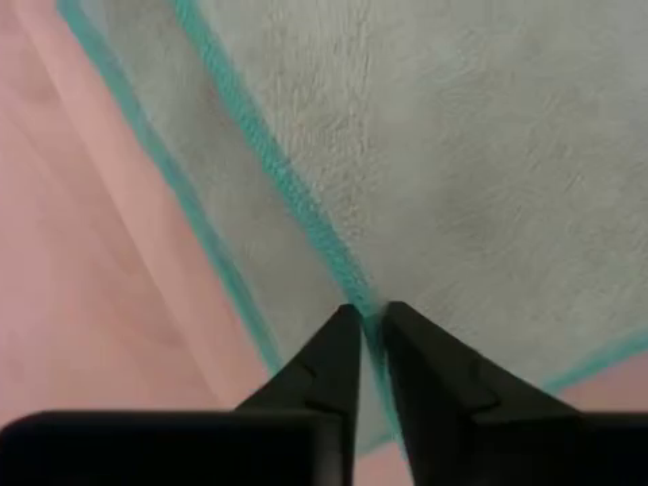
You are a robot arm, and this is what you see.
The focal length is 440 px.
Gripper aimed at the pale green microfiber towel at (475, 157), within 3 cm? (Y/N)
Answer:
N
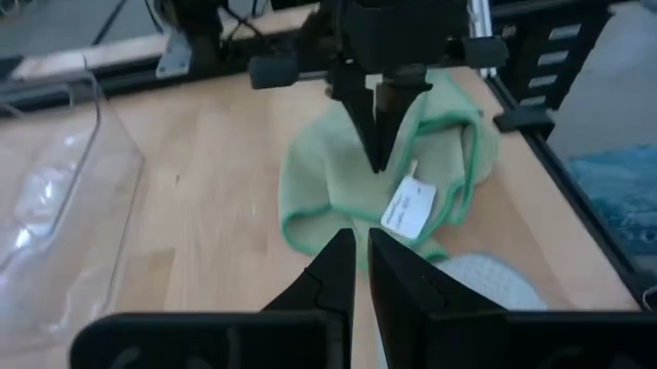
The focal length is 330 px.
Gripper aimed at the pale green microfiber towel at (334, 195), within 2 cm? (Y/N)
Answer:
N
